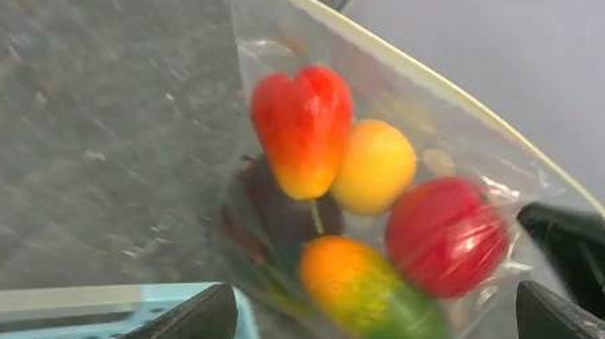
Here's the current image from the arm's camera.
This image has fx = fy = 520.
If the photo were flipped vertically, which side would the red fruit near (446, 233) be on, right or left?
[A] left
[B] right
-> [B] right
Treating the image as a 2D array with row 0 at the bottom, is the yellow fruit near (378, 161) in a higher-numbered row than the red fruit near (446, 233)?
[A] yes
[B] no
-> [A] yes
